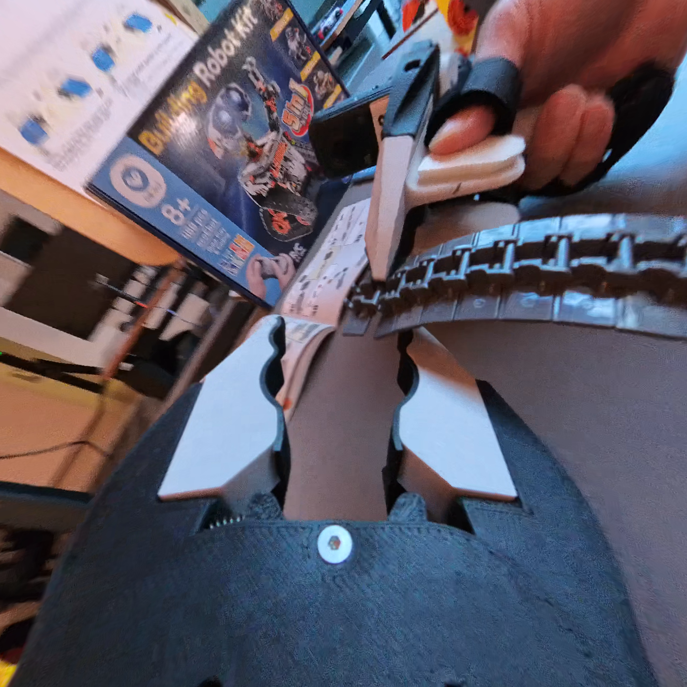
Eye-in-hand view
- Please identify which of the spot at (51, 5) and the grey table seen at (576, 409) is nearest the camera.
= grey table seen at (576, 409)
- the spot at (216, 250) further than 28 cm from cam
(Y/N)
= Y
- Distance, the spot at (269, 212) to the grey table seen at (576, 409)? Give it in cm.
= 38
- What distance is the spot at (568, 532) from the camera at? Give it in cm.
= 5
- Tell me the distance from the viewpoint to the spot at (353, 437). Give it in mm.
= 199
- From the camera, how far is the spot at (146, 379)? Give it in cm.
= 148
